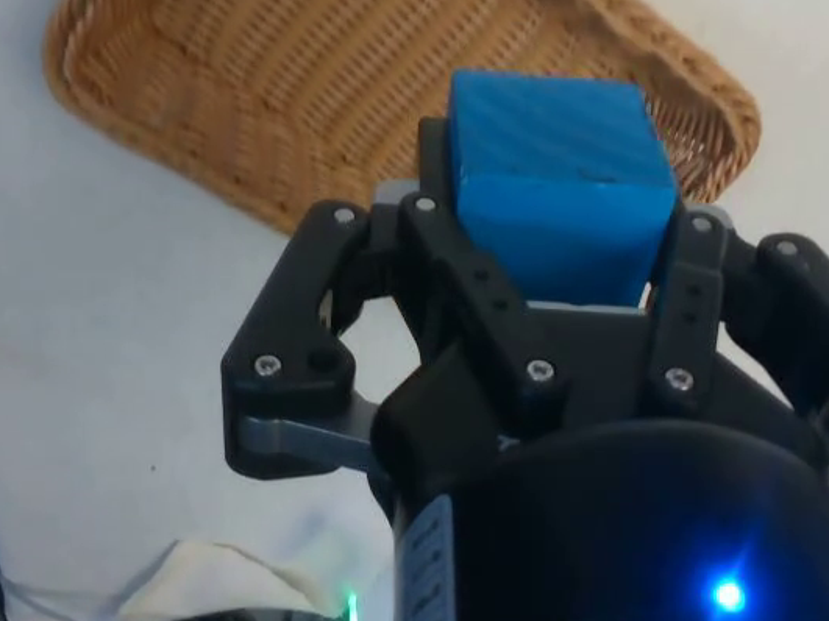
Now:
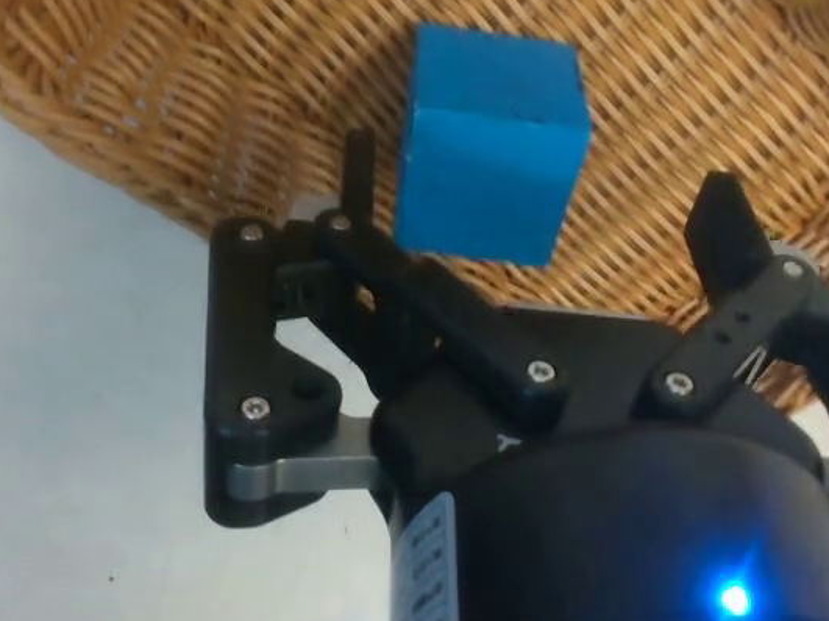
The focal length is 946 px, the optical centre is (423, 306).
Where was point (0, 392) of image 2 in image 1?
[67, 323]
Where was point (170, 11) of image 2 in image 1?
[175, 48]
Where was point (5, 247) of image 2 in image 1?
[69, 214]
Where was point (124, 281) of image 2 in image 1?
[151, 234]
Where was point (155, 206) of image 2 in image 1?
[176, 172]
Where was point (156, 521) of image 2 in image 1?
[184, 421]
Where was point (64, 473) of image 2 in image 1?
[114, 385]
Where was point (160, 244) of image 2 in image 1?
[175, 206]
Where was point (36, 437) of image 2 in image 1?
[93, 357]
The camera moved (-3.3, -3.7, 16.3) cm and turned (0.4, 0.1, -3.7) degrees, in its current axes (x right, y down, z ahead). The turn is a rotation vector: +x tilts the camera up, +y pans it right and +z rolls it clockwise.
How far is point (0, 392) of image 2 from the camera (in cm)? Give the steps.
Same point in image 1: (67, 323)
Lens distortion: small
With the camera's turn undone = (67, 323) rotated by (-0.4, -0.1, 3.7) degrees = (65, 307)
Shift in y = 307 - 392 = -85 px
Pixels from centre = 307 - 306 = 1 px
Depth = (focal length * move down - pixels from centre * move ahead) / shift = (946 * (-3.7) - 1 * 16.3) / (-85) = (-3500.2 - 16.3) / (-85) = -3516.5 / (-85) = 41.4 cm
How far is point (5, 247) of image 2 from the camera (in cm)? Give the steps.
Same point in image 1: (69, 214)
Lens distortion: small
With the camera's turn undone = (69, 214) rotated by (-0.4, -0.1, 3.7) degrees = (74, 198)
Shift in x = 74 - 5 = 69 px
Pixels from centre = 74 - 423 = -349 px
Depth = (focal length * move right - pixels from centre * move ahead) / shift = (946 * (-3.3) - (-349) * 16.3) / 69 = (-3121.8 - (-5688.7)) / 69 = 2566.9 / 69 = 37.2 cm
